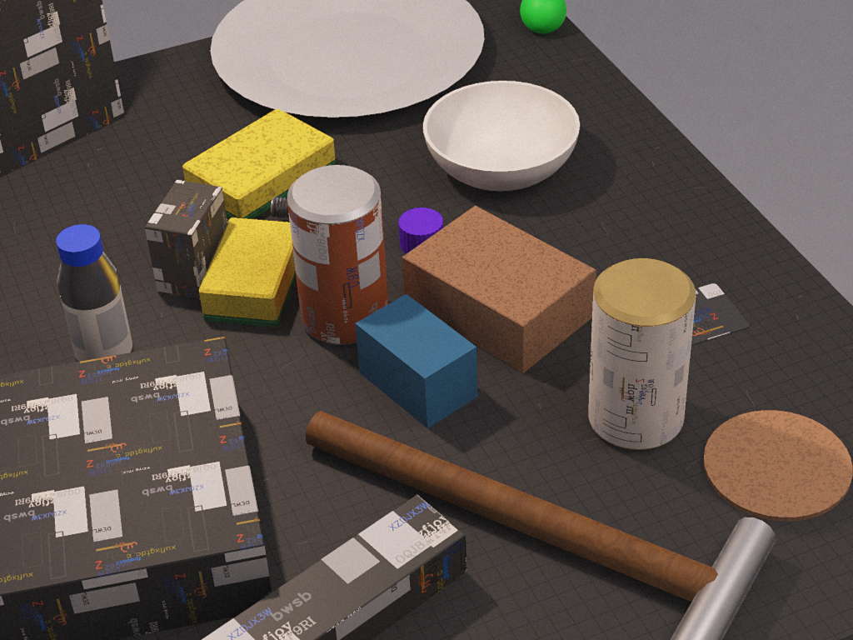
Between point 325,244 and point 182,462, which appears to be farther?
point 325,244

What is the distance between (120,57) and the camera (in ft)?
10.640

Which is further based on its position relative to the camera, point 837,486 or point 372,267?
point 372,267

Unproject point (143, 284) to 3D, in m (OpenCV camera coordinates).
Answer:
(-0.220, -0.027, 1.266)

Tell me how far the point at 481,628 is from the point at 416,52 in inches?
25.65

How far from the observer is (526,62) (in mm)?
1480

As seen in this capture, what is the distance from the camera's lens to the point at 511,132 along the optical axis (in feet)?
4.545

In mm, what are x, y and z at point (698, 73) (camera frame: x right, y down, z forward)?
(521, -472, 3124)

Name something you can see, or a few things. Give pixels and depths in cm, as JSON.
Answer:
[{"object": "can", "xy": [640, 352], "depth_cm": 105.0}, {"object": "coaster", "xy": [777, 466], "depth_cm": 109.4}]

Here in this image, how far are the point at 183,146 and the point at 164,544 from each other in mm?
506

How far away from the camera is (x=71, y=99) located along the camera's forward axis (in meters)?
1.388

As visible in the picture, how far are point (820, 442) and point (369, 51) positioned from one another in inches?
23.66

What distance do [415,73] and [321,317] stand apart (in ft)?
1.184

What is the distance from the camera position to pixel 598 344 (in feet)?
3.512

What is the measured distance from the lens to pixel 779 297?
1.227 meters

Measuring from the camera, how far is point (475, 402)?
115.6 cm

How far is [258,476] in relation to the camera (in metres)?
1.111

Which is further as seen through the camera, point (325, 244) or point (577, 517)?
point (325, 244)
